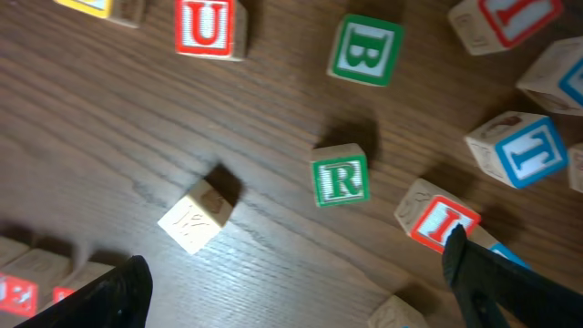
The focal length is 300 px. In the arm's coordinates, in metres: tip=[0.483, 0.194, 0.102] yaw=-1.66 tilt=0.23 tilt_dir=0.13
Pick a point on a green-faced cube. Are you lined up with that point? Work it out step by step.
Green-faced cube: at (369, 36)
Where the gripper would land: (297, 182)
Error right in the picture ~ 0.036 m
Error up in the picture ~ 0.084 m
Picture right, in the arm's axes = (cos(yaw), sin(yaw)) = (cos(-1.66), sin(-1.66)) = (-0.089, -0.996)
Picture up, in the arm's axes = (-sin(yaw), cos(yaw)) = (0.996, -0.089)
Move = error right * picture right + error up * picture up = 0.036 * (-0.089, -0.996) + 0.084 * (0.996, -0.089) = (0.080, -0.043) m
Target = tip + move = (0.483, 0.194) + (0.080, -0.043) = (0.563, 0.151) m
Distance to move = sqrt(0.080**2 + (-0.043)**2) = 0.091 m
Lined up (within 0.02 m)? 0.091 >= 0.02, so no
